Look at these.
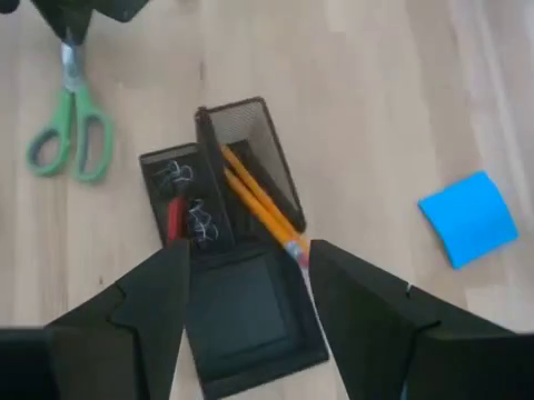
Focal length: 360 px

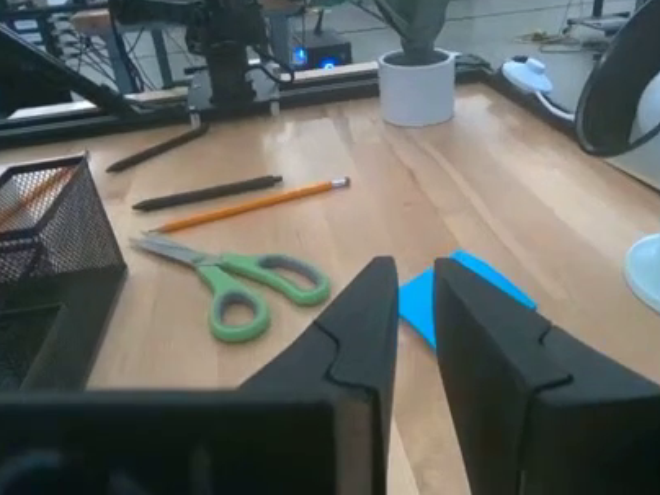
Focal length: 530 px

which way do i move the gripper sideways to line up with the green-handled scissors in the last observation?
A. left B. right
A.
